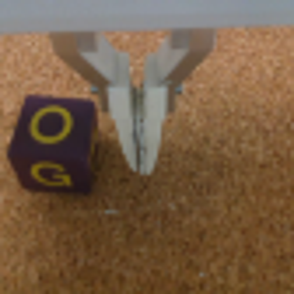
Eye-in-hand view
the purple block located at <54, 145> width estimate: 0.038 m.
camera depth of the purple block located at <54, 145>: 0.172 m.
